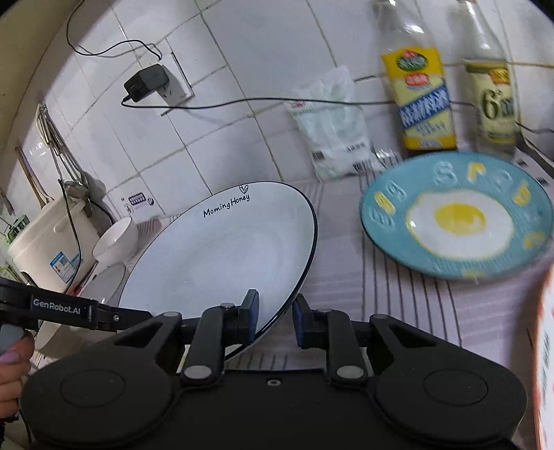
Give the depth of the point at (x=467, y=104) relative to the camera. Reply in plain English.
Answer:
The scene depth at the point at (x=467, y=104) is 262 mm.
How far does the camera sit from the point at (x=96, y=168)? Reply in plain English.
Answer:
Looking through the camera, the point at (x=96, y=168) is about 520 mm away.
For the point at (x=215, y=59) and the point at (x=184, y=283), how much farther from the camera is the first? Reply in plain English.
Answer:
The additional distance from the camera to the point at (x=215, y=59), beyond the point at (x=184, y=283), is 118 mm.
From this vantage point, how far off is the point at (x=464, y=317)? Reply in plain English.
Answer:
The camera sees the point at (x=464, y=317) at a depth of 132 mm.
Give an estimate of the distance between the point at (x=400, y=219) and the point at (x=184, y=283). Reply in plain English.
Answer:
Taking depth into account, the point at (x=400, y=219) and the point at (x=184, y=283) are 206 mm apart.
